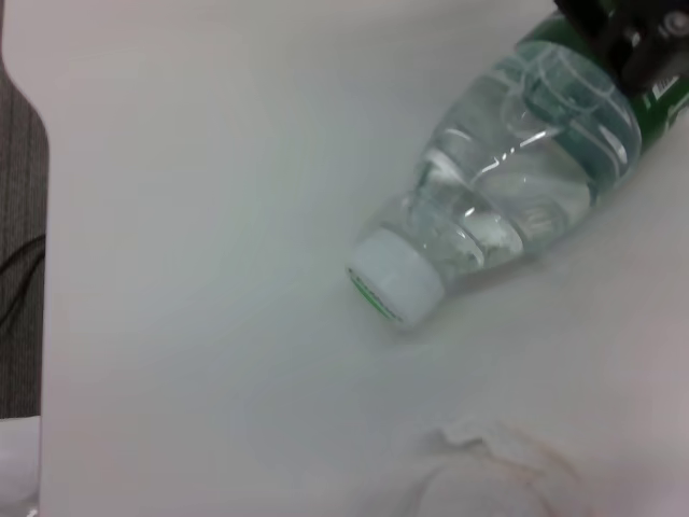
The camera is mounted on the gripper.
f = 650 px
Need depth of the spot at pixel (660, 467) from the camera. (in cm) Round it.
About 21 centimetres
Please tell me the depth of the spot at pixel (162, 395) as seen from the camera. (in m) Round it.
About 0.24 metres
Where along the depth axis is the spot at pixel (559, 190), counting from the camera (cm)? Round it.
About 21 centimetres
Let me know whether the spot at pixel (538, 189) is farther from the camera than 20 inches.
No
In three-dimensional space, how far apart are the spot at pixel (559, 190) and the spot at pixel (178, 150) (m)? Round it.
About 0.16 metres
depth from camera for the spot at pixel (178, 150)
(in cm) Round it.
About 28 centimetres
